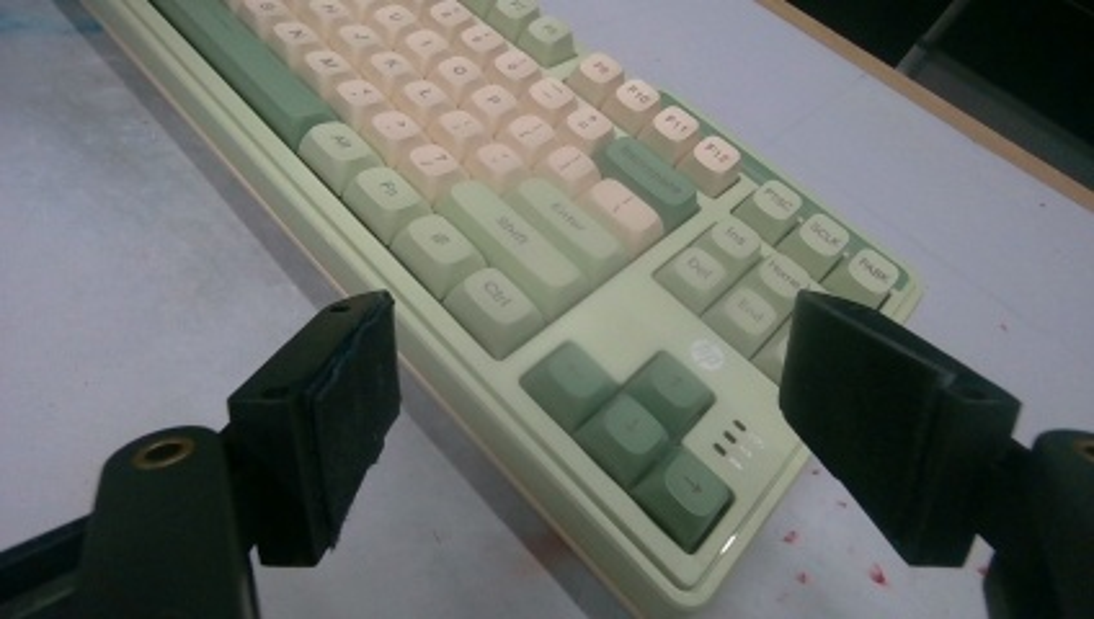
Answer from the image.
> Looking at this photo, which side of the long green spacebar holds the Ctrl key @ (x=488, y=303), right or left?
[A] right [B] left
A
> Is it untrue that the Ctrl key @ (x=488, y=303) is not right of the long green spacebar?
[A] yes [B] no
A
